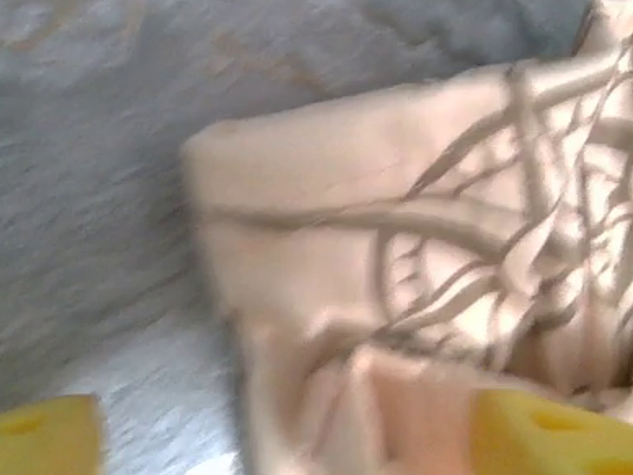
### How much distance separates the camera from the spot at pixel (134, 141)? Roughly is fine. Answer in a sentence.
From the viewpoint of this photo, the spot at pixel (134, 141) is 101 mm away.

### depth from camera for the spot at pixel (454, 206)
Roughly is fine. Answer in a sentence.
From the viewpoint of this photo, the spot at pixel (454, 206) is 121 mm away.

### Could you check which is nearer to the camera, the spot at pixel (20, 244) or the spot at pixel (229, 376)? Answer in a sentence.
Comparing the spot at pixel (20, 244) and the spot at pixel (229, 376), the smaller distance from the camera belongs to the spot at pixel (20, 244).

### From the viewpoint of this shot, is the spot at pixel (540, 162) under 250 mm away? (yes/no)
yes

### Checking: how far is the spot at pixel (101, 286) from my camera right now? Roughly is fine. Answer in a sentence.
From the viewpoint of this photo, the spot at pixel (101, 286) is 102 mm away.

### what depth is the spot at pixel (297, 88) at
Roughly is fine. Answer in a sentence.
The spot at pixel (297, 88) has a depth from the camera of 116 mm.

